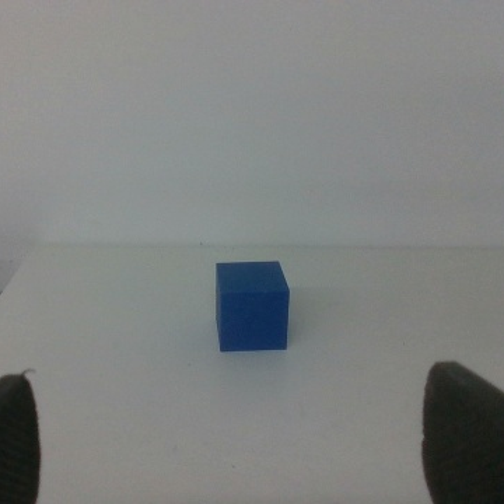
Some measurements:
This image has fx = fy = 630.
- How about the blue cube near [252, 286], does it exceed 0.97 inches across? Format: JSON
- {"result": true}
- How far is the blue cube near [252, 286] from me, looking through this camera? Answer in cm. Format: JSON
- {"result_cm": 44.7}
